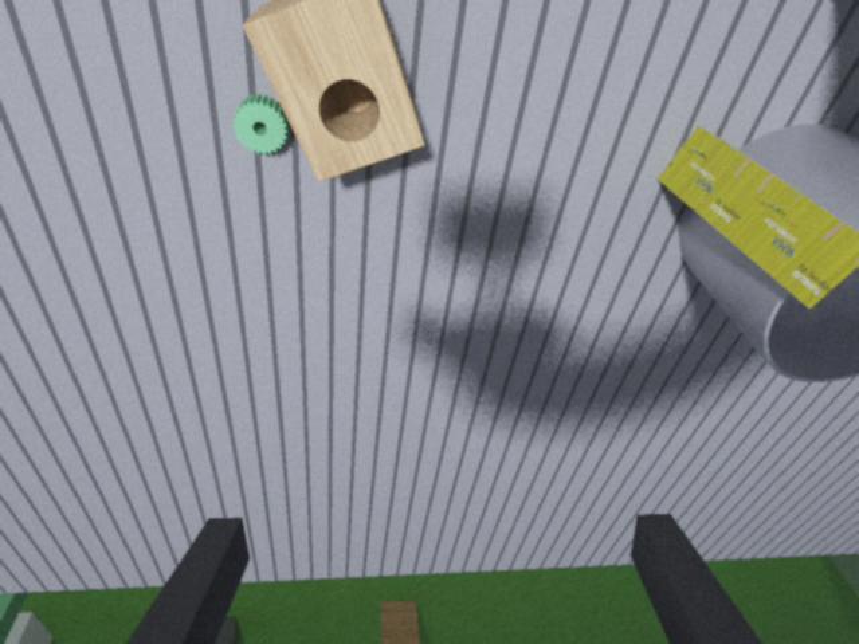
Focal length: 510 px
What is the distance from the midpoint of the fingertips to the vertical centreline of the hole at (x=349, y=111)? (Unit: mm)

21

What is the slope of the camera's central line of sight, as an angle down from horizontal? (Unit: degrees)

50

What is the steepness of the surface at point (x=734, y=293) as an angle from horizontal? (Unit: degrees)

89

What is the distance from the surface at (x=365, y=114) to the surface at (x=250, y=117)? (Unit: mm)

67

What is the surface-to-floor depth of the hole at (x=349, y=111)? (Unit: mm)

49

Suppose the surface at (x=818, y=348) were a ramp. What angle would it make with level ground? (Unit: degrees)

89

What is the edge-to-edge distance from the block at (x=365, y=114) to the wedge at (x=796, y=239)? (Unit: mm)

181

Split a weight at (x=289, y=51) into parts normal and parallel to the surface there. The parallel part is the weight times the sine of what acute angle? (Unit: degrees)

0

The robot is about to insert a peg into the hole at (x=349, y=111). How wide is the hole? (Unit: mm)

32

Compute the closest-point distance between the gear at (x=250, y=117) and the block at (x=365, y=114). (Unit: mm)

12

